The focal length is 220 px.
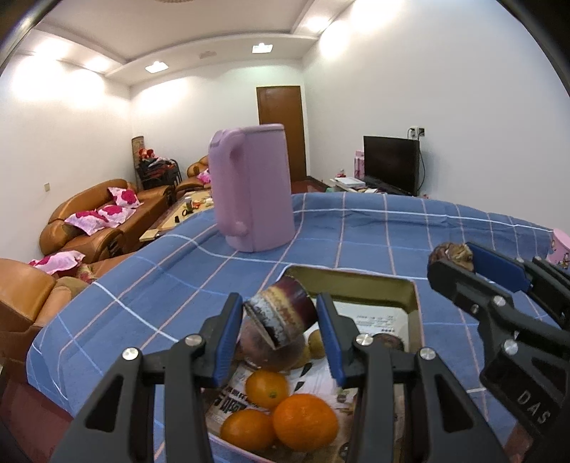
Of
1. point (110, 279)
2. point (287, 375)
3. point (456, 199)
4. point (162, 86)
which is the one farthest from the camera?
point (162, 86)

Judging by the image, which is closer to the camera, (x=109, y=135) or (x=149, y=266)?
(x=149, y=266)

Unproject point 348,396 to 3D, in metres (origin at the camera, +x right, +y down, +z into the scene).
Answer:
(0.058, 0.128, 0.143)

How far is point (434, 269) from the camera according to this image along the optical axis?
0.097m

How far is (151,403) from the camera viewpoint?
0.178ft

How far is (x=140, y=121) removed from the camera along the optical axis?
3207mm

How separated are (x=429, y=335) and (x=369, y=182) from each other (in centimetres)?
207.0

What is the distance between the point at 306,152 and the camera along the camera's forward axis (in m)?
4.184

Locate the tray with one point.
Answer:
(409, 296)

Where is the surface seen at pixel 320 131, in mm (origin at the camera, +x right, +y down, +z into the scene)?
(727, -1937, 3379)

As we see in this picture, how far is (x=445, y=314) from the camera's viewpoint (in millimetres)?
199

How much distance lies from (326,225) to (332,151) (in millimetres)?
3128

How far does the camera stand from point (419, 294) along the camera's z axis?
0.788 ft

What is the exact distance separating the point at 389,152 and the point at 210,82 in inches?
143.15

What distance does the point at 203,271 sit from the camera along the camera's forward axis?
329mm

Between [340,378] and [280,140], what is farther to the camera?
[280,140]

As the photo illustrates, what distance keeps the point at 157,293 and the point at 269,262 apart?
0.180m

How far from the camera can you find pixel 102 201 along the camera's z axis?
2.089 m

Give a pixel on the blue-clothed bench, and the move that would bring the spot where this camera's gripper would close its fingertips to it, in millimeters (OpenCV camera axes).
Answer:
(374, 242), offset (174, -37, 241)
